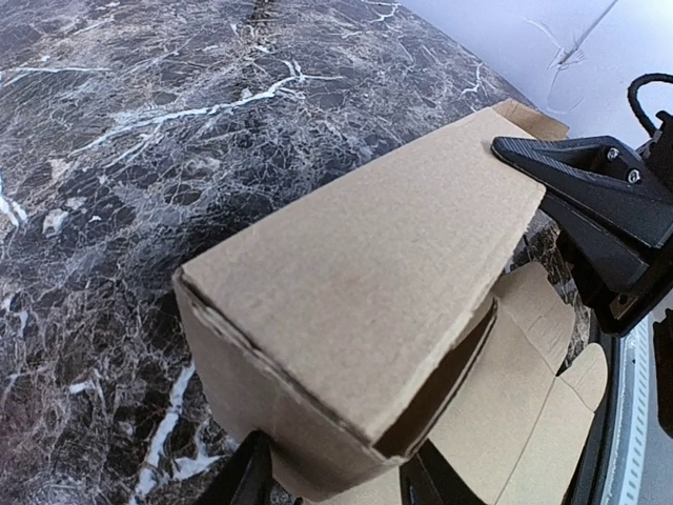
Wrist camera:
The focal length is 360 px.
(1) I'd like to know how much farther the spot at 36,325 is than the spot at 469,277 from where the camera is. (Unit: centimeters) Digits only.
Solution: 4.5
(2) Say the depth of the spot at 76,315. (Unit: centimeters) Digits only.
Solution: 12.8
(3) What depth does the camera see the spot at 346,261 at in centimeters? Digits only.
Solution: 7.2
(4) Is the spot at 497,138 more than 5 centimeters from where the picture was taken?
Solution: yes
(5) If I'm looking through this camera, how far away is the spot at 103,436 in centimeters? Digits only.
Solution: 11.0
